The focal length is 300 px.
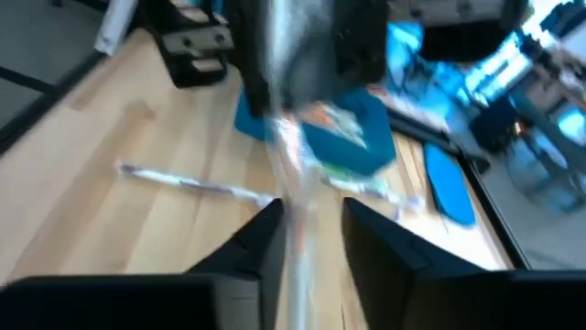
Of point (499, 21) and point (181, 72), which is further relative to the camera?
point (181, 72)

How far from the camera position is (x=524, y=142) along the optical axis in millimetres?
3140

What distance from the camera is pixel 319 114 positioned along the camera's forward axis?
531 mm

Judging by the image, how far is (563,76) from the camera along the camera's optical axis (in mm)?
2882

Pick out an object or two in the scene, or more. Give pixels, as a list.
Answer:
- wrapped toothbrush (292, 157)

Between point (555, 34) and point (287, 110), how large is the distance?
13.532ft

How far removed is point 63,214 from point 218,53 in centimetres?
21.3

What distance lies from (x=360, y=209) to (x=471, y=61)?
4.34 inches

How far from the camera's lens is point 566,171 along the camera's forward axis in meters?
2.712

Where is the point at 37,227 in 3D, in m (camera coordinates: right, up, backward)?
(-0.215, -0.055, -0.250)

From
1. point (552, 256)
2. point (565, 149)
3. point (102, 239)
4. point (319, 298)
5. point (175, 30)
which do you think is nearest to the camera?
point (175, 30)

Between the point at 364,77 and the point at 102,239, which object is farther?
the point at 102,239

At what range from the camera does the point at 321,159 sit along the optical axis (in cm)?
45.7

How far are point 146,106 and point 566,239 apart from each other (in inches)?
134.56

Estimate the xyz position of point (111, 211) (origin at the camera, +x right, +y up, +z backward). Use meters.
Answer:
(-0.173, -0.047, -0.286)

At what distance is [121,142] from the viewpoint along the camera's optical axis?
0.341m

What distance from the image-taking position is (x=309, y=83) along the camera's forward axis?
10.9cm

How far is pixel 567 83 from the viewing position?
2.843m
